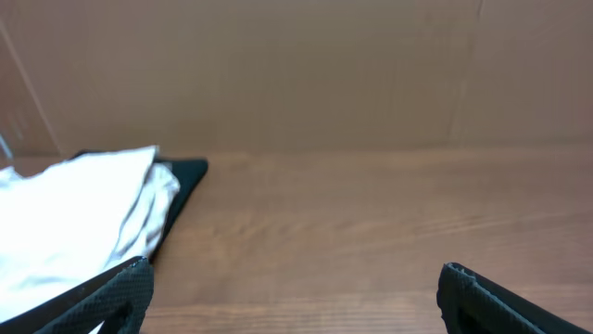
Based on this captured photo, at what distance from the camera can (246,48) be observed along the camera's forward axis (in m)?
0.527

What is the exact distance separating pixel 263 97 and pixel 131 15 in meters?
0.253

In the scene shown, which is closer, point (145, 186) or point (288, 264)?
point (288, 264)

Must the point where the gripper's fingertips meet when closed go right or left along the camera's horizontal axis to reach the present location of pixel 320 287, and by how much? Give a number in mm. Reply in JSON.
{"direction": "right", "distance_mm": 24}

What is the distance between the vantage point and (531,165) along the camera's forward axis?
576 mm

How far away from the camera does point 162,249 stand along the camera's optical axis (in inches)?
14.39

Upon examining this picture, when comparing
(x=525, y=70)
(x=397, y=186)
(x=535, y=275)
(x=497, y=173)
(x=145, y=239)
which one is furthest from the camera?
(x=525, y=70)

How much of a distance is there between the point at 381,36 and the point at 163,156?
0.479m

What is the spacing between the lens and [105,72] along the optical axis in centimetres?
52.8

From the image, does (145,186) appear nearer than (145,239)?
No

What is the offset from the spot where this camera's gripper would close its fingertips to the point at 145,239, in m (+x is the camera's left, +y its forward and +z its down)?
(0.150, 0.202, 0.037)

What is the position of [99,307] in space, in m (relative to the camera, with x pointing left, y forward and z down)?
(0.047, 0.071, 0.033)

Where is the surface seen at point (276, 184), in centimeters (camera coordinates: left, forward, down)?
(3.7, 50.9, 2.7)

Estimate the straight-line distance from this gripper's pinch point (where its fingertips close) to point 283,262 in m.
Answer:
0.264

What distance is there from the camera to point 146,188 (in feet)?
1.195

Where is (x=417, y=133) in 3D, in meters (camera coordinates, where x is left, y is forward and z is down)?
(-0.256, 0.645, -0.075)

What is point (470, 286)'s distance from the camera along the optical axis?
0.260 ft

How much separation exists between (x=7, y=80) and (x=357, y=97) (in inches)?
24.77

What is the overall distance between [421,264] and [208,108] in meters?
0.449

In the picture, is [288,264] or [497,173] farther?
[497,173]

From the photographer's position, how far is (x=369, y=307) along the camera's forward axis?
0.965 feet

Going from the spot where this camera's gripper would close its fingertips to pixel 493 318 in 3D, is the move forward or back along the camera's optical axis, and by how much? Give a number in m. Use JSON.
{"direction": "back", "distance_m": 0.025}

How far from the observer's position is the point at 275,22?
0.511 metres

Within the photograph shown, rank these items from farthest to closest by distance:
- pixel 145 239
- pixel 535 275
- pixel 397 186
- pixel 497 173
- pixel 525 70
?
1. pixel 525 70
2. pixel 497 173
3. pixel 397 186
4. pixel 535 275
5. pixel 145 239

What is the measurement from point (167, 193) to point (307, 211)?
191 mm

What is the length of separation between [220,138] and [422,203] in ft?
1.295

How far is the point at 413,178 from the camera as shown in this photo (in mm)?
528
